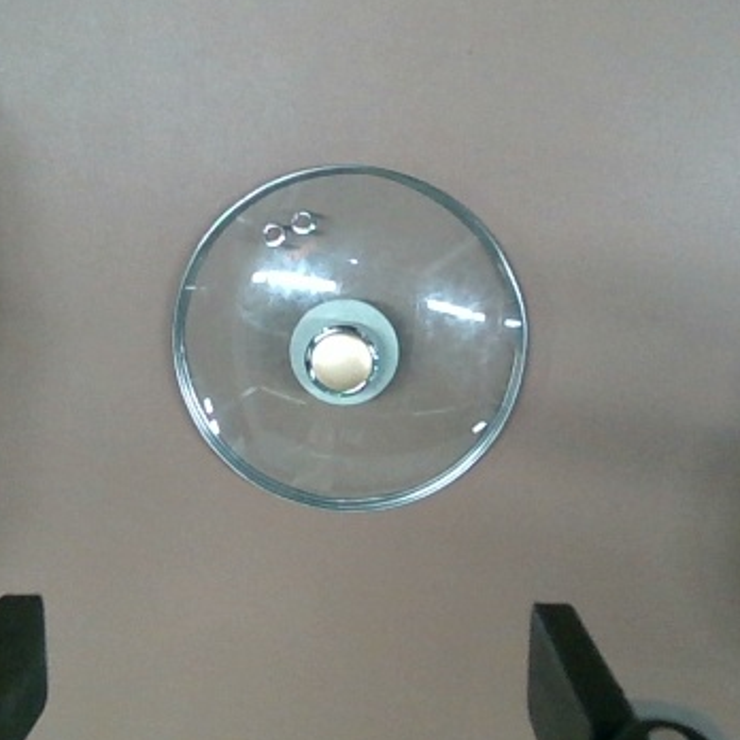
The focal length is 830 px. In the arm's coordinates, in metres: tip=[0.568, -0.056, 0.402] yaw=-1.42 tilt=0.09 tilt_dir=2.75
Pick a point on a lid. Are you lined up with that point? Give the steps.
Lid: at (349, 322)
Where the gripper would land: (349, 346)
Offset right in the image ~ 0.000 m
Offset up in the image ~ 0.013 m
Image right, in the arm's axes = (cos(yaw), sin(yaw)) = (cos(-1.42), sin(-1.42)) = (0.150, -0.989)
Image up, in the arm's axes = (-sin(yaw), cos(yaw)) = (0.989, 0.150)
Move = offset right * image right + offset up * image up = 0.000 * (0.150, -0.989) + 0.013 * (0.989, 0.150) = (0.013, 0.002) m
Target = tip + move = (0.568, -0.056) + (0.013, 0.002) = (0.581, -0.054) m
Distance to move = sqrt(0.013**2 + 0.002**2) = 0.013 m
Lined up (within 0.02 m)? 0.013 < 0.02, so yes
